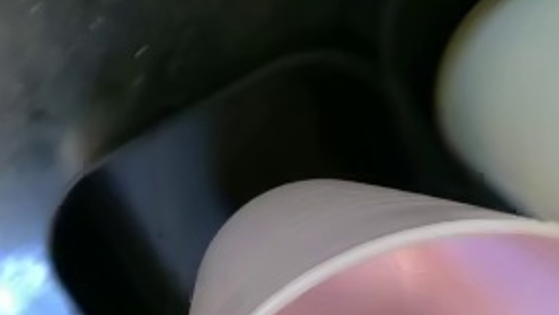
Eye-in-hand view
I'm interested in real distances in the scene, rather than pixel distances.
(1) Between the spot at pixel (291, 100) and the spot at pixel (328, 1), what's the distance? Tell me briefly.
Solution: Somewhere around 29 millimetres.
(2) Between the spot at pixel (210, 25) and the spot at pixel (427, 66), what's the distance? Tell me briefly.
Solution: Somewhere around 63 millimetres.
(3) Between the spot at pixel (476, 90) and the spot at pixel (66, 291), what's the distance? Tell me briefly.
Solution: Somewhere around 125 millimetres.
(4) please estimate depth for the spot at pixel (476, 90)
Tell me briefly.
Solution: 170 millimetres from the camera.
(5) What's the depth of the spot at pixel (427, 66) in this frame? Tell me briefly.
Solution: The depth is 201 millimetres.
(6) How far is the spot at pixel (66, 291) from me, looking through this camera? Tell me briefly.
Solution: Roughly 190 millimetres.
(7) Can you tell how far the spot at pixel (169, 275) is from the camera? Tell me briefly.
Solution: Maybe 195 millimetres.
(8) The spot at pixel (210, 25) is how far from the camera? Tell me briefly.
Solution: I'd estimate 186 millimetres.
